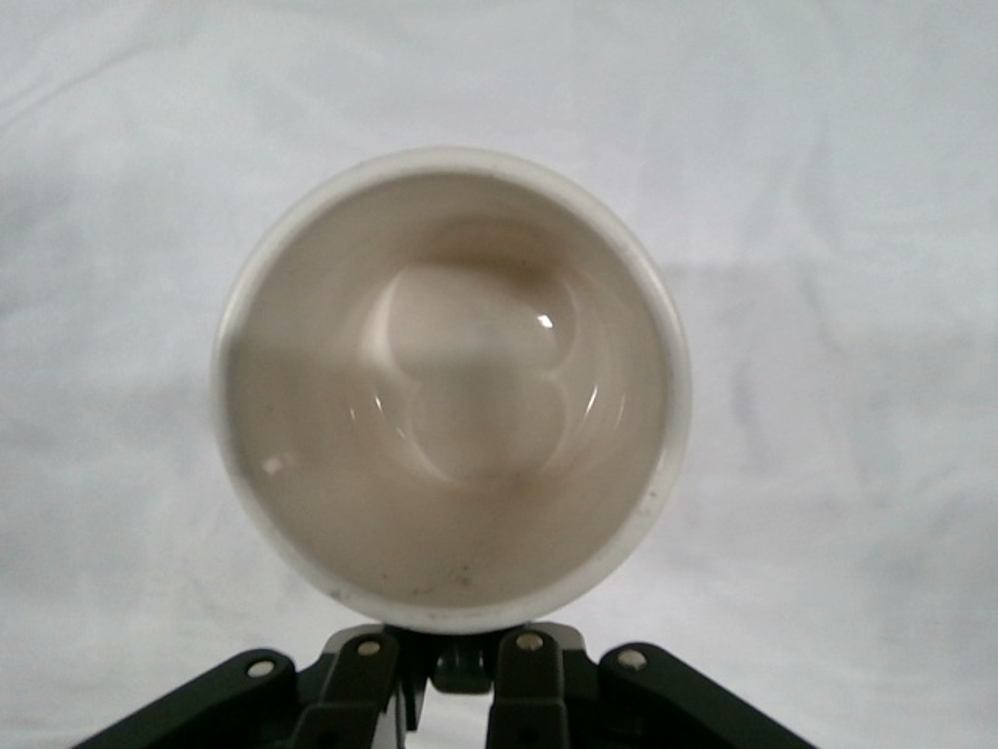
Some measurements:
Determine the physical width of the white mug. Approx. 4.1 in.
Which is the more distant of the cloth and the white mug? The cloth.
